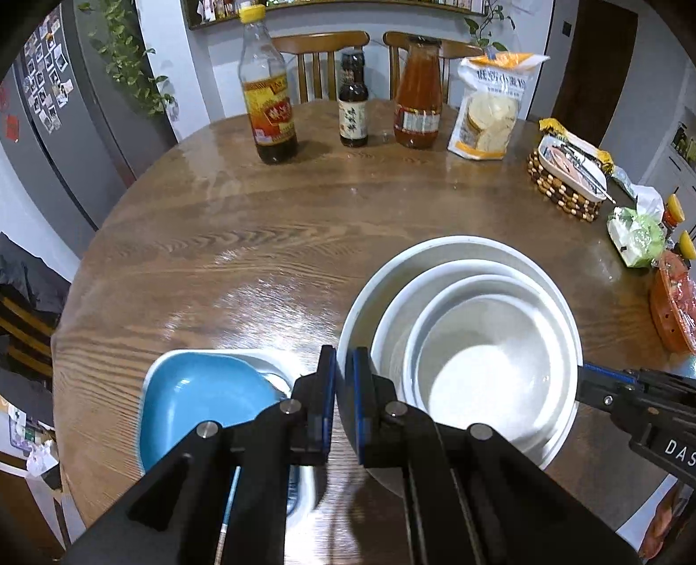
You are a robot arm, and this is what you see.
farther from camera: the table at (x=262, y=243) or the white dish at (x=271, y=357)? Format: JSON

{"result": "table"}

farther from camera: the surface at (x=257, y=145) or the surface at (x=309, y=431)? Format: JSON

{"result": "surface at (x=257, y=145)"}

farther from camera: the surface at (x=451, y=144) or the blue plate at (x=196, y=395)? Format: JSON

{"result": "surface at (x=451, y=144)"}

farther from camera: the surface at (x=188, y=372) or the surface at (x=412, y=396)? Format: JSON

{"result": "surface at (x=188, y=372)"}

farther from camera: the surface at (x=326, y=407) or the surface at (x=457, y=274)? Format: JSON

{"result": "surface at (x=457, y=274)"}

